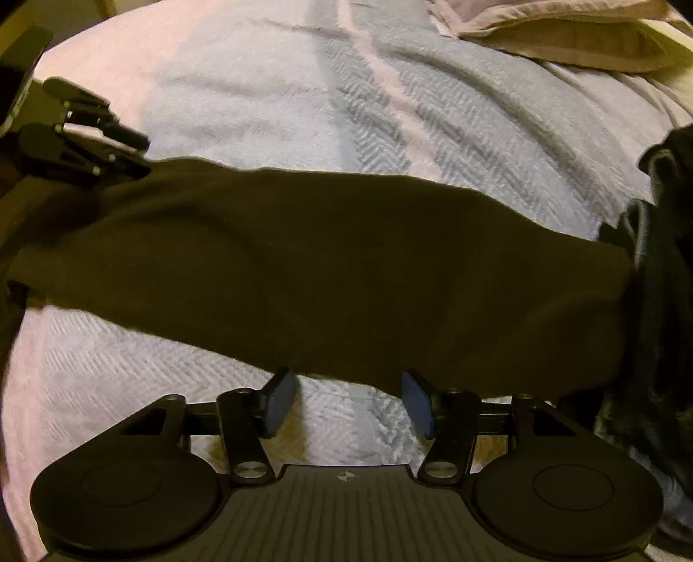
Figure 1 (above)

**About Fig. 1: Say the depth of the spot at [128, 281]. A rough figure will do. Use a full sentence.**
The spot at [128, 281] lies at roughly 17 centimetres from the camera.

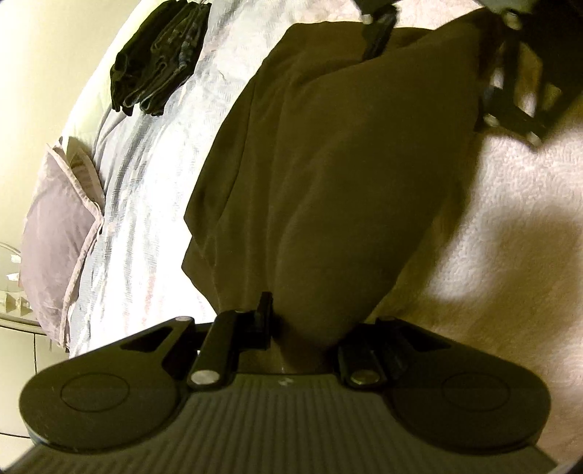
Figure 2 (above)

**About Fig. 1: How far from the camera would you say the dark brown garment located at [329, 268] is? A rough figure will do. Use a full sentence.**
In camera coordinates, the dark brown garment located at [329, 268] has a depth of 17 centimetres.

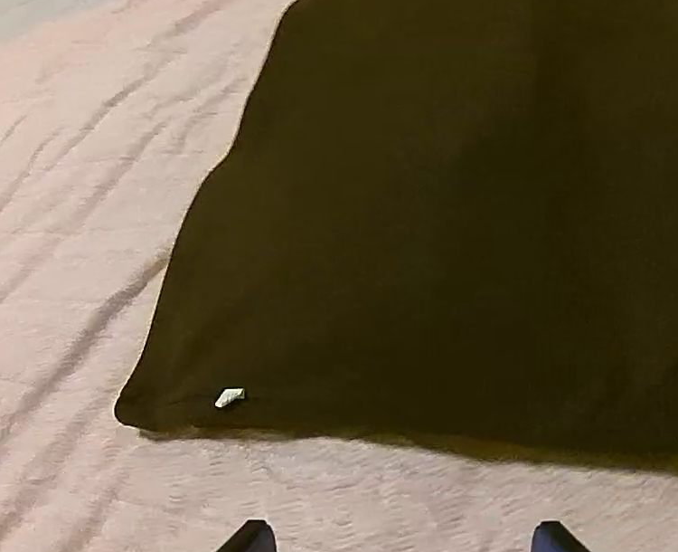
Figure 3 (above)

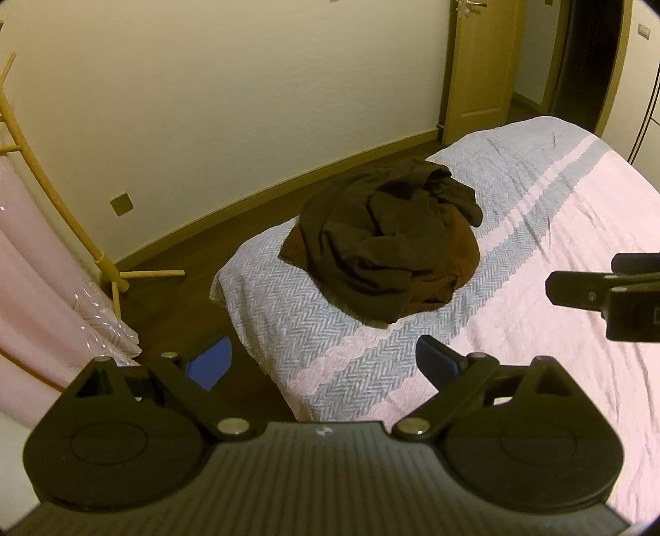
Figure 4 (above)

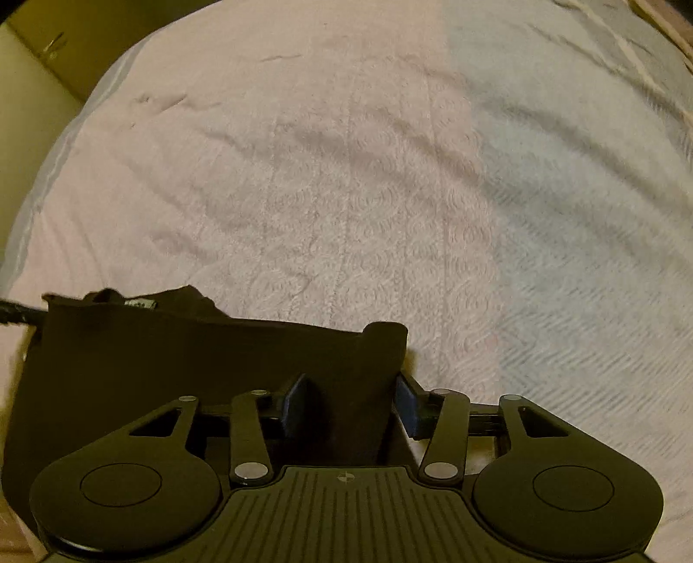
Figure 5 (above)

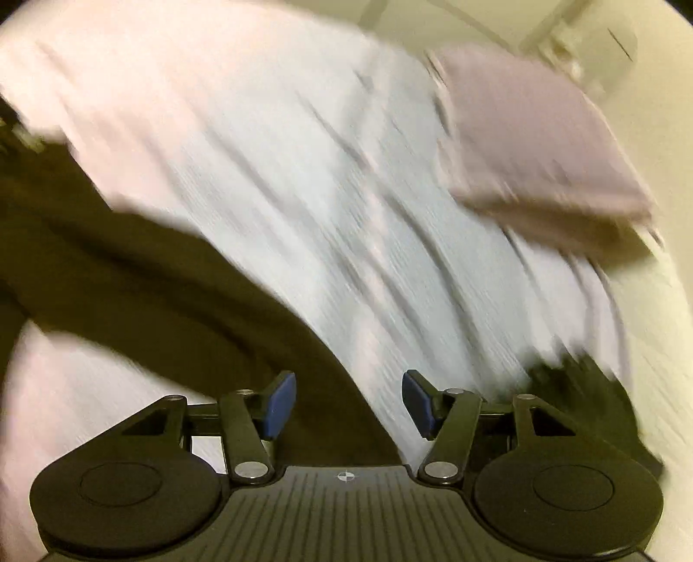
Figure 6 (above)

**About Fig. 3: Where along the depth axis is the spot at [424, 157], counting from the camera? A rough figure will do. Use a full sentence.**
The image puts the spot at [424, 157] at a depth of 38 centimetres.

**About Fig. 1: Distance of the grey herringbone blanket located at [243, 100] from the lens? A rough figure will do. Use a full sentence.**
The estimated depth of the grey herringbone blanket located at [243, 100] from the camera is 26 centimetres.

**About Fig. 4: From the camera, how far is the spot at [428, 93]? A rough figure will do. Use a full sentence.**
The distance between the camera and the spot at [428, 93] comes out to 142 centimetres.

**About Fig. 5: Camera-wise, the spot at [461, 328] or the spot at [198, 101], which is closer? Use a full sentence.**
From the camera's viewpoint, the closer of the spot at [461, 328] and the spot at [198, 101] is the spot at [461, 328].

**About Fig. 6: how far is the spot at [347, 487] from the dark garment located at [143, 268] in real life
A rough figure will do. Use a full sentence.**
The real-world distance between the dark garment located at [143, 268] and the spot at [347, 487] is approximately 29 centimetres.

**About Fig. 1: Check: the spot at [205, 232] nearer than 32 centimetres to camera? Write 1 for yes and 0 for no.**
1

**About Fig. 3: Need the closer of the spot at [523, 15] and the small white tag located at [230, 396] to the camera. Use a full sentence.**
For the spot at [523, 15] versus the small white tag located at [230, 396], closer to the camera is the small white tag located at [230, 396].

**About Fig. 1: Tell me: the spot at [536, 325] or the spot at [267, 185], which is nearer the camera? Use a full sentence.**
Of the spot at [536, 325] and the spot at [267, 185], the camera is closer to the spot at [536, 325].

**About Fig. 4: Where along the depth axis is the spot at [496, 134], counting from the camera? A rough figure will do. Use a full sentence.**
By my estimate, the spot at [496, 134] is 73 centimetres from the camera.

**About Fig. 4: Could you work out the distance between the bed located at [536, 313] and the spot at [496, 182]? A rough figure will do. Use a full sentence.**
The distance of the bed located at [536, 313] from the spot at [496, 182] is about 34 centimetres.

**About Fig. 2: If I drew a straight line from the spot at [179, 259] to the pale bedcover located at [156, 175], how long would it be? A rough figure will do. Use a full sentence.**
Measured point to point, the spot at [179, 259] and the pale bedcover located at [156, 175] are 18 centimetres apart.

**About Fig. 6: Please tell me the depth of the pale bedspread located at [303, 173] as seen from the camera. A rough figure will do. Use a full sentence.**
The distance between the camera and the pale bedspread located at [303, 173] comes out to 39 centimetres.

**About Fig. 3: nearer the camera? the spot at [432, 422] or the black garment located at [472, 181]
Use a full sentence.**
In the comparison between the spot at [432, 422] and the black garment located at [472, 181], the closer to the camera is the spot at [432, 422].

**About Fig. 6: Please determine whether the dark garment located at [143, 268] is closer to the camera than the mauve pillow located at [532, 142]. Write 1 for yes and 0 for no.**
1

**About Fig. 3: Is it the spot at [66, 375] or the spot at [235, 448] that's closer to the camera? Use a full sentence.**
For the spot at [66, 375] versus the spot at [235, 448], closer to the camera is the spot at [235, 448].

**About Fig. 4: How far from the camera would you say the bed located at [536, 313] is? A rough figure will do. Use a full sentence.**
The distance between the lens and the bed located at [536, 313] is 40 centimetres.

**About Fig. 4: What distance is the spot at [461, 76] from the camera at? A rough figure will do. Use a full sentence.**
The distance between the lens and the spot at [461, 76] is 133 centimetres.

